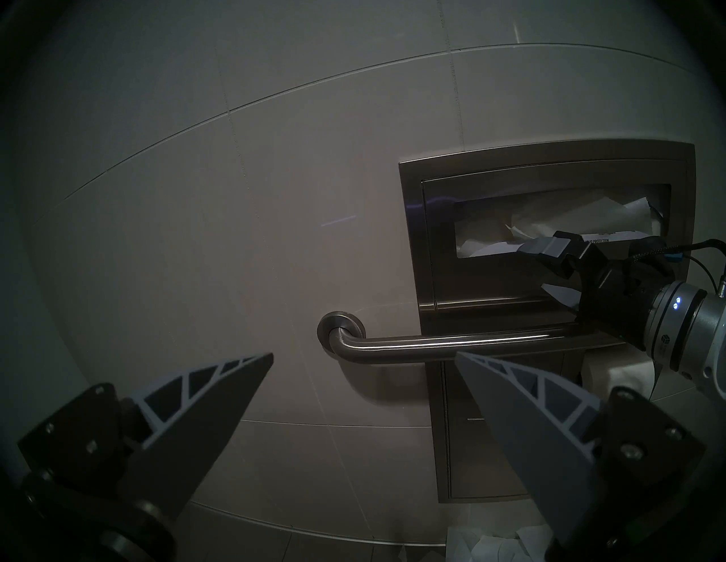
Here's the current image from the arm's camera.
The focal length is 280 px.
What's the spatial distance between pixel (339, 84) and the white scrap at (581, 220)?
Just about 36.6 centimeters.
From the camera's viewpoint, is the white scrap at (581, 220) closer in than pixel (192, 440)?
no
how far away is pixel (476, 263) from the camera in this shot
The depth is 37.4 centimeters.
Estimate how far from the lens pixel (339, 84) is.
31.6 centimeters.
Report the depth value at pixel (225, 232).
Close to 42.6 centimeters.
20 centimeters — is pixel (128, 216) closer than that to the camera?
no
